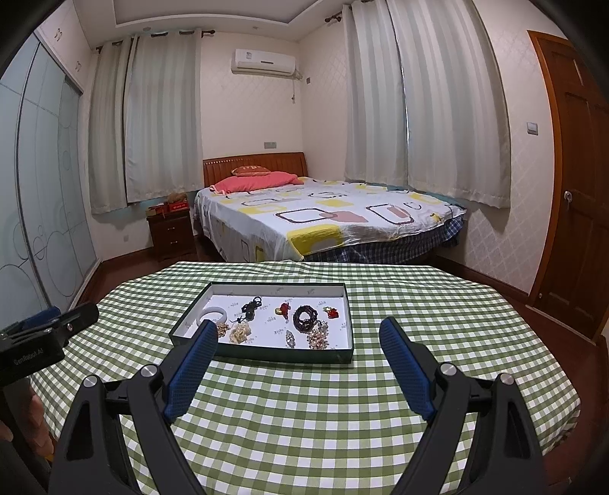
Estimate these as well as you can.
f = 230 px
Q: depth from camera for the bed near (320,216)
In metres, please. Just the number.
A: 0.975
Q: Where in the image do you see the green checked tablecloth, and how far from the camera (in metres)?
A: (304,412), 0.268 metres
Q: Where in the image can you see the nightstand?
A: (170,232)
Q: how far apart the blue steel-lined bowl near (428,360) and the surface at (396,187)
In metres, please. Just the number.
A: No blue steel-lined bowl visible
Q: The surface at (260,154) — depth? In metres, please. Just the number.
A: 2.647
Q: State how much farther from the camera the dark green tray near (262,354) is than the surface at (229,422). In metres, please. Just the number.
A: 0.103
